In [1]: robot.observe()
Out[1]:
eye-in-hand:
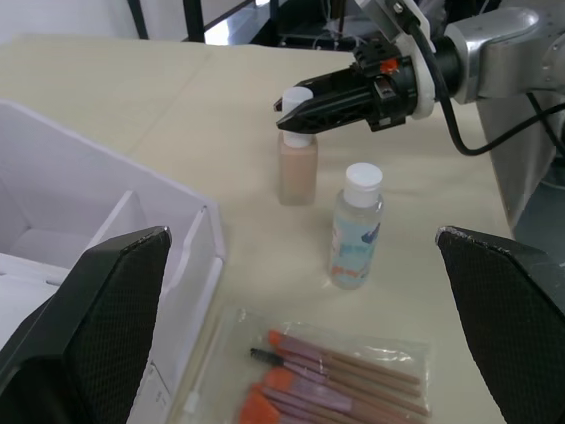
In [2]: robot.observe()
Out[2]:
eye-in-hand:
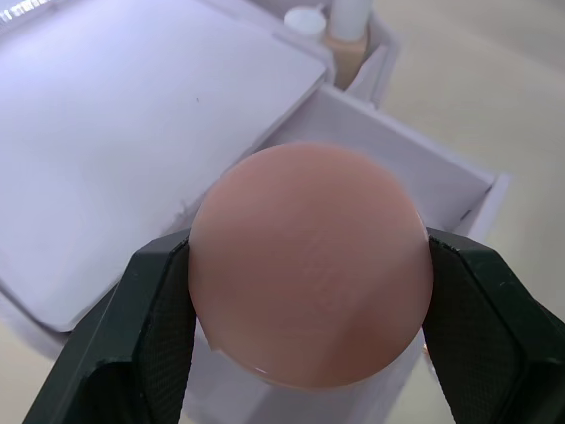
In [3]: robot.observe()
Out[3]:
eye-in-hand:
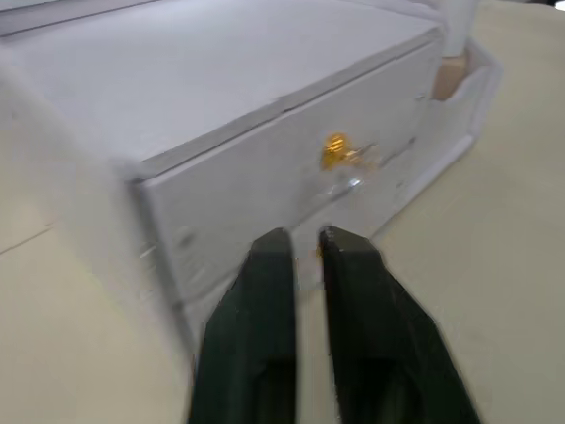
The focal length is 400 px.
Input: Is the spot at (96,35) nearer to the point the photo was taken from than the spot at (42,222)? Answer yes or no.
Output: yes
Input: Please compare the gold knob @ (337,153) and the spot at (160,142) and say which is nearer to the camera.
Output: the spot at (160,142)
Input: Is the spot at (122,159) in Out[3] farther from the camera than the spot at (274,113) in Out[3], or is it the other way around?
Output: the spot at (274,113) in Out[3]
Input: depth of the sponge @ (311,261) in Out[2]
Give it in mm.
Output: 85 mm
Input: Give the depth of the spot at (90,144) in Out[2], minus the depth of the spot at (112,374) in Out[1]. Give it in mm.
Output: 82 mm
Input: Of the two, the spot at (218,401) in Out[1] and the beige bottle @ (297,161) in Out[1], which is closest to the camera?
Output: the spot at (218,401) in Out[1]
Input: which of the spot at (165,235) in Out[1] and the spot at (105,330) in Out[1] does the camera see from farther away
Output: the spot at (165,235) in Out[1]
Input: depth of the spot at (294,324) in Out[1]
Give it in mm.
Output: 286 mm
